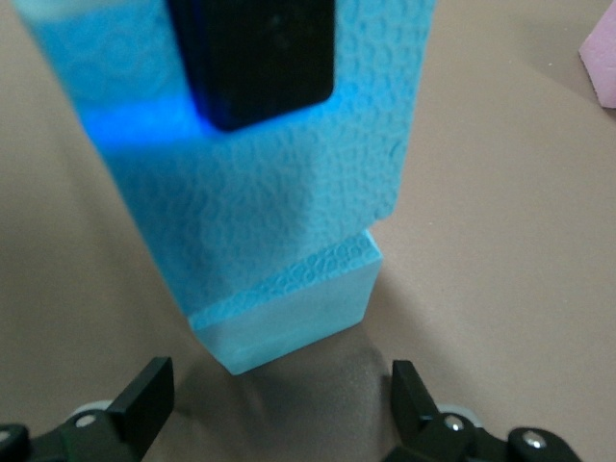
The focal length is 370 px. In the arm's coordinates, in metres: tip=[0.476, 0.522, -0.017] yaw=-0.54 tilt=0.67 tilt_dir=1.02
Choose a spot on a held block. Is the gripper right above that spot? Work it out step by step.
Held block: pixel (289, 164)
Spot straight below the gripper: (285, 368)
Error right in the image ≈ 0.006 m
Error up in the image ≈ 0.015 m
Image right, in the arm's axes = (cos(yaw), sin(yaw)) = (cos(-0.54), sin(-0.54)) = (0.858, -0.514)
Image up, in the arm's axes = (-sin(yaw), cos(yaw)) = (0.514, 0.858)
Move = error right · image right + error up · image up = 0.006 · (0.858, -0.514) + 0.015 · (0.514, 0.858) = (0.013, 0.010) m
Target = tip + move = (0.476, 0.522) + (0.013, 0.010) = (0.489, 0.532) m
Distance to move = √(0.013² + 0.010²) = 0.016 m
Lined up (within 0.02 m)? 0.016 < 0.02, so yes
